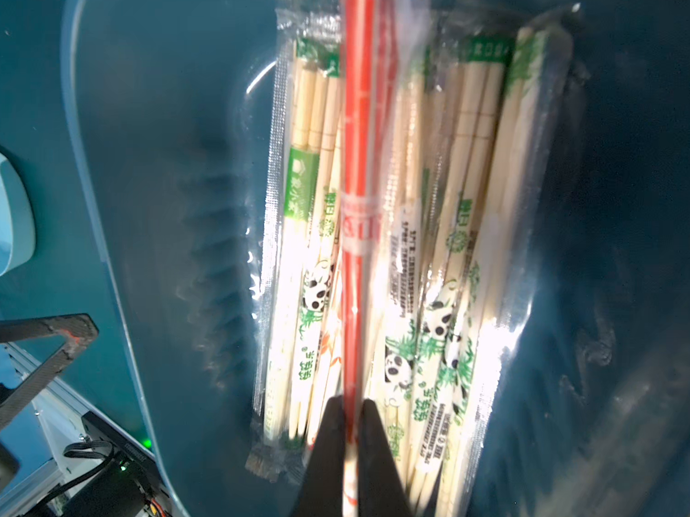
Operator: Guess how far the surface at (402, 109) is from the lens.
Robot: About 0.089 meters
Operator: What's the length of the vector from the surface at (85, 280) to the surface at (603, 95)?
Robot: About 0.359 meters
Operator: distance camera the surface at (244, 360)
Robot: About 0.182 meters
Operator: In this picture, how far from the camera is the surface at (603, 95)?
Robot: About 0.089 meters
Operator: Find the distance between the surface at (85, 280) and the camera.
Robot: About 0.266 meters
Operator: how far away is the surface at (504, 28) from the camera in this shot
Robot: About 0.085 meters
